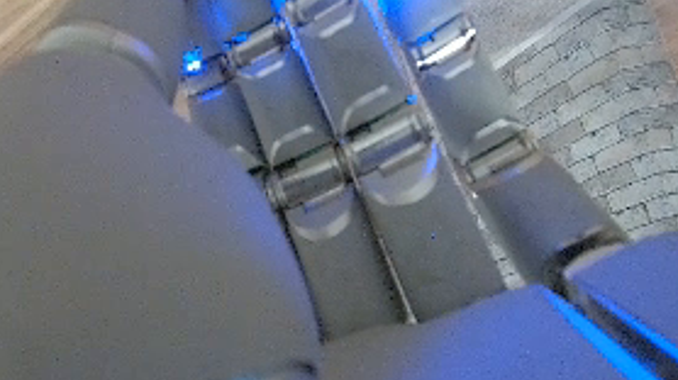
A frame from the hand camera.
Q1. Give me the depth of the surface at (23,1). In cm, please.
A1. roughly 33.4 centimetres

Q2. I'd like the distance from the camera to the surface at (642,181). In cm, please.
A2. roughly 58.9 centimetres

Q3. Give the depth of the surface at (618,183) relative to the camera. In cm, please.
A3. roughly 59.5 centimetres

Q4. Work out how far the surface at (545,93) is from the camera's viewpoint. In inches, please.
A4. roughly 23.8 inches

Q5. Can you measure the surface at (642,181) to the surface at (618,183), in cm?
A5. roughly 1.9 centimetres

